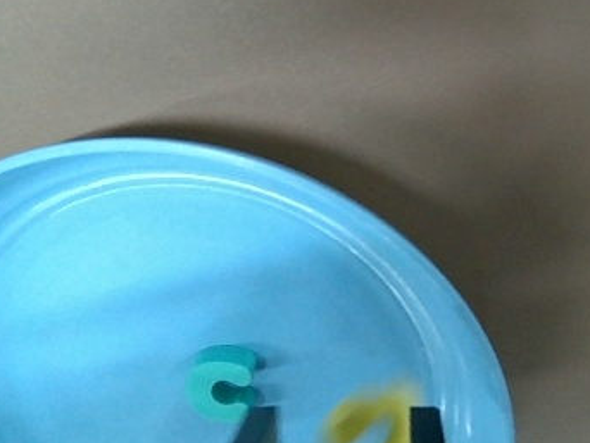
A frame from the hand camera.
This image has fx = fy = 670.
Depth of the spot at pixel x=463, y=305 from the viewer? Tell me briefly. The spot at pixel x=463, y=305 sits about 174 mm away.
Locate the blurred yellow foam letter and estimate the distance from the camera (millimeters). x=373, y=442, 221 mm
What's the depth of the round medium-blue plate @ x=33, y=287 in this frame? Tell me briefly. I'd say 214 mm.
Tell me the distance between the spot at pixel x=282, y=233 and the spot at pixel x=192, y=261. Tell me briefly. Around 30 mm, point to point.
